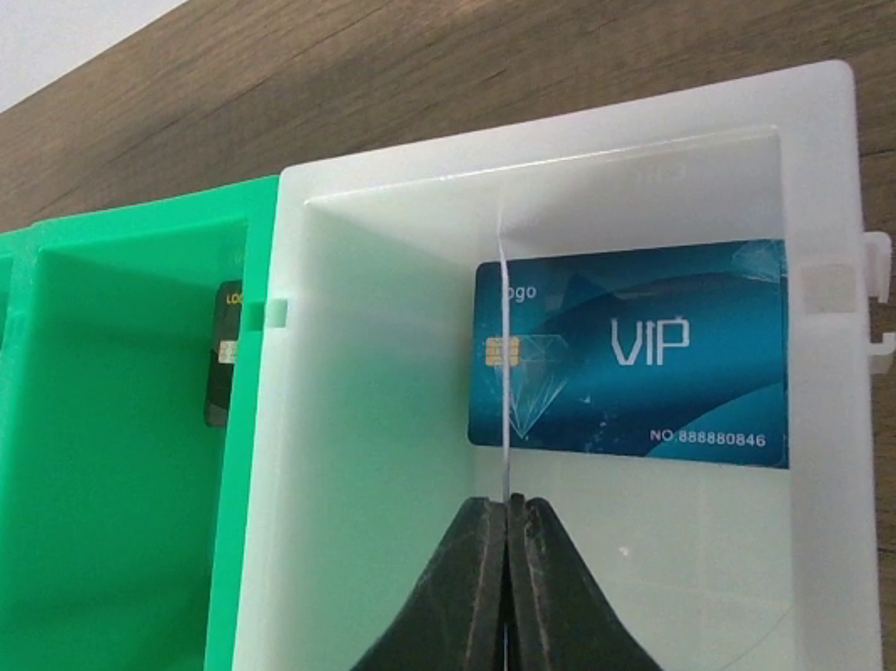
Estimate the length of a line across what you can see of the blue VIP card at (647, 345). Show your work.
Actual size ≈ 5.2 cm
Edges: (647, 248), (648, 454)
Size in the image = √((648 − 647)² + (454 − 248)²) = 206 px
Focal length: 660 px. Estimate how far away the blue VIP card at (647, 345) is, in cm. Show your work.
Depth = focal length × actual size / size in the image = 660 × 5.2 / 206 = 16.7 cm
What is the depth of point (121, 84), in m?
0.362
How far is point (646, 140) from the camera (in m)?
0.114
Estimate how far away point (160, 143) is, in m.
0.332
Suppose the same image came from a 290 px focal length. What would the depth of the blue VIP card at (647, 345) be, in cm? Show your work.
Depth = focal length × actual size / size in the image = 290 × 5.2 / 206 = 7.3 cm
